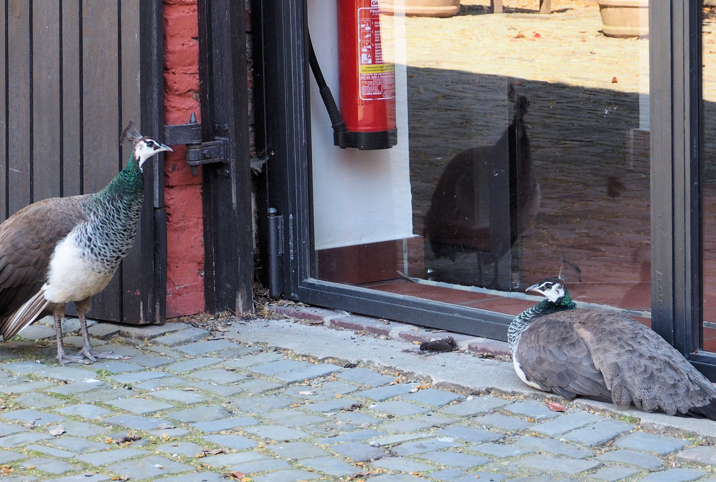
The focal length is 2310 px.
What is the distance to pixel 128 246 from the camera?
9.91 meters

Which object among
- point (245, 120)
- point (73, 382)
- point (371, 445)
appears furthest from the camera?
point (245, 120)

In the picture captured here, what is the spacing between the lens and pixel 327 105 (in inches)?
459

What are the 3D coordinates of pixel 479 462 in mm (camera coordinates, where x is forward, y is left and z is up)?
(7491, -393, -719)

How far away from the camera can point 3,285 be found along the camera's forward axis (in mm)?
9785

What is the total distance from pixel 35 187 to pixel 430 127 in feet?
6.52

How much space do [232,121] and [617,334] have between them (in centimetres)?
343

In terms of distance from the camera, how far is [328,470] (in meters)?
7.40

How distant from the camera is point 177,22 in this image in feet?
35.5

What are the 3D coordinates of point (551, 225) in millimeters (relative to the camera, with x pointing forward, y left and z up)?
(10167, -853, 68)

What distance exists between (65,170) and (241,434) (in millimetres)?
3336

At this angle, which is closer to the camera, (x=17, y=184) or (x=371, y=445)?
(x=371, y=445)

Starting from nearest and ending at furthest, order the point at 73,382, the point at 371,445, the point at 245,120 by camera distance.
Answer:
the point at 371,445 → the point at 73,382 → the point at 245,120

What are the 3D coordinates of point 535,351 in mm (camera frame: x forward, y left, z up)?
(8599, -660, -413)

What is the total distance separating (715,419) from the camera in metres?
7.94

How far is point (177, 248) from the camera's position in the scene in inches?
435

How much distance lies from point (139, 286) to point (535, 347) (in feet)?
9.25

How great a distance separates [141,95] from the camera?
10508mm

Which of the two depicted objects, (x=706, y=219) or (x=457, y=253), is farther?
(x=457, y=253)

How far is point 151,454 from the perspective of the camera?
7741mm

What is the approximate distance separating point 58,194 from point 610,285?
3.00 meters

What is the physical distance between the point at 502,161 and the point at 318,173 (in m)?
1.55

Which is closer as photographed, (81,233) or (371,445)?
(371,445)
